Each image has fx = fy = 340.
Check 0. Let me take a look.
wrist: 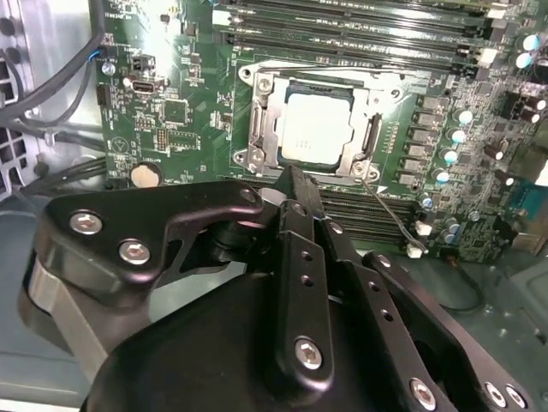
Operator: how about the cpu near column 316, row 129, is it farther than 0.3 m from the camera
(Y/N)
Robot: N
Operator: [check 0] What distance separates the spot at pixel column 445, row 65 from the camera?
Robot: It's about 0.203 m away.
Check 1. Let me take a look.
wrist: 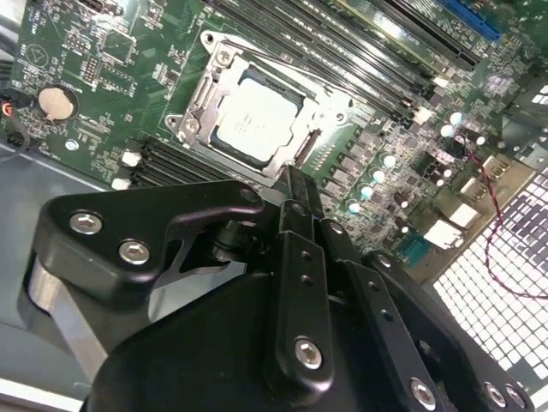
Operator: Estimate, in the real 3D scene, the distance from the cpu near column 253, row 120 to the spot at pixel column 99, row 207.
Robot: It's about 0.152 m.
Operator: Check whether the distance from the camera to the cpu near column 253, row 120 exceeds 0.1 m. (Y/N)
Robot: Y
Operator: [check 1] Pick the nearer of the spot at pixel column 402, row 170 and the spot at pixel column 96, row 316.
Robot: The spot at pixel column 96, row 316 is nearer.
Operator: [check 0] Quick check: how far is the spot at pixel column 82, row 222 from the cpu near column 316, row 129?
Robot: Just about 0.171 m.
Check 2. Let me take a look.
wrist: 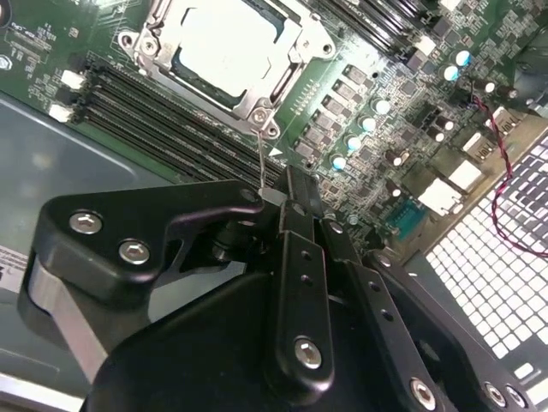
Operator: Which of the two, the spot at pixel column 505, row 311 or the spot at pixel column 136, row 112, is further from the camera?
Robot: The spot at pixel column 136, row 112 is farther.
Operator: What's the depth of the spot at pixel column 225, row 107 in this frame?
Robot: I'd say 0.199 m.
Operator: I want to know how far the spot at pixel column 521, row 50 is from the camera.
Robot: I'd estimate 0.195 m.
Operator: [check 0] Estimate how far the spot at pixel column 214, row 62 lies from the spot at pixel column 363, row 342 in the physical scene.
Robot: Roughly 0.188 m in a straight line.
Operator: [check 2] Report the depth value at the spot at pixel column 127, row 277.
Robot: 0.065 m, roughly.
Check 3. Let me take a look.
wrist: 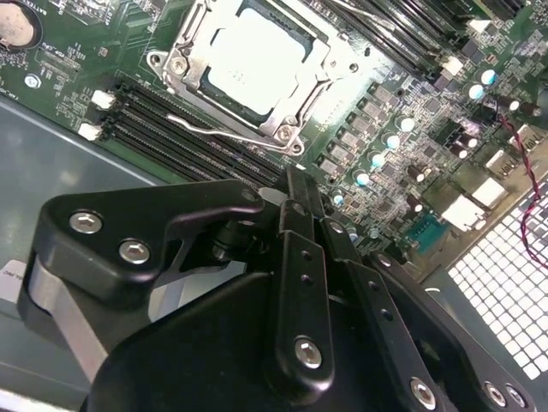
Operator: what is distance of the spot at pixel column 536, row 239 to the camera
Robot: The camera is 0.176 m from the spot at pixel column 536, row 239.
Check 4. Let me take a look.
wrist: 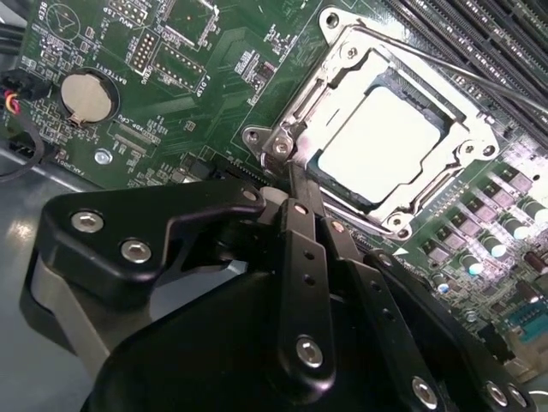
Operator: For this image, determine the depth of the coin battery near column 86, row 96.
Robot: Roughly 0.138 m.
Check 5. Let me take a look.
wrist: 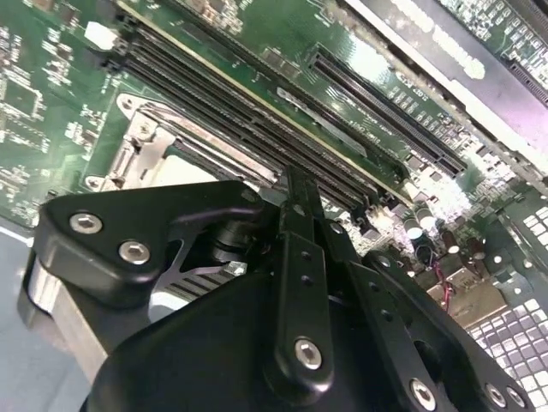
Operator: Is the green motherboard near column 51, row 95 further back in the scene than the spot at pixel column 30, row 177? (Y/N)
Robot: N
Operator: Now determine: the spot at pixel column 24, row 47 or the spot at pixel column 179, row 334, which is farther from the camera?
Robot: The spot at pixel column 24, row 47 is more distant.
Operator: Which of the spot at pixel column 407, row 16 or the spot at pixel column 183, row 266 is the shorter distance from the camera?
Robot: The spot at pixel column 407, row 16 is closer.
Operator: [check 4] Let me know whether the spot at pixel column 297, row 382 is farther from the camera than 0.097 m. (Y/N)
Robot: N
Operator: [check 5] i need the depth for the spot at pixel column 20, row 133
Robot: Approximately 0.177 m.
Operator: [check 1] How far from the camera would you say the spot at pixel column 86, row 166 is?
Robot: Somewhere near 0.234 m.
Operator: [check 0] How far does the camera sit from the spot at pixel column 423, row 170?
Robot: Approximately 0.237 m.
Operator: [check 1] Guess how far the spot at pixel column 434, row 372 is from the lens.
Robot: That's 0.092 m.
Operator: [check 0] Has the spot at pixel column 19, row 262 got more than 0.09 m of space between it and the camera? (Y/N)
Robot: Y
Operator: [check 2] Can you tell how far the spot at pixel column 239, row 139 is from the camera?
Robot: Roughly 0.212 m from the viewpoint.
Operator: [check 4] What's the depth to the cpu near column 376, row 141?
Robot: I'd say 0.147 m.
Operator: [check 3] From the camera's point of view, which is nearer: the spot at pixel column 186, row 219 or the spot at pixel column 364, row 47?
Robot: I'd say the spot at pixel column 186, row 219.
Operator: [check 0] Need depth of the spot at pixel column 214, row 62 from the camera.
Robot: About 0.211 m from the camera.
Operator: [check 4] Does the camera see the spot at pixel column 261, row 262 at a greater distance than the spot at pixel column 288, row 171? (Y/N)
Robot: N
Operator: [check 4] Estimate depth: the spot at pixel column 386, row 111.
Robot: It's about 0.140 m away.
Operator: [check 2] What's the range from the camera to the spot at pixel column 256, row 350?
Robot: 0.067 m.
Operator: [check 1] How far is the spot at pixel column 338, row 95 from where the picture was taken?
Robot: Maybe 0.218 m.
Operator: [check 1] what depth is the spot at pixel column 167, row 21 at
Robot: Roughly 0.196 m from the viewpoint.
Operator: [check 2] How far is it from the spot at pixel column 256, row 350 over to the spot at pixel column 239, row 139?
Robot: About 0.162 m, straight-line.
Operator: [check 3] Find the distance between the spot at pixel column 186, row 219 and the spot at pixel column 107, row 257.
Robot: My estimate is 0.026 m.
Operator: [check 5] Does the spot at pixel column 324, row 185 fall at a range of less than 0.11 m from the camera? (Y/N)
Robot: N
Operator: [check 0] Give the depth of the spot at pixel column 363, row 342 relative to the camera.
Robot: Around 0.079 m.
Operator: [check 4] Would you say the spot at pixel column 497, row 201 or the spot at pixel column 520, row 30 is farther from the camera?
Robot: The spot at pixel column 497, row 201 is the more distant one.
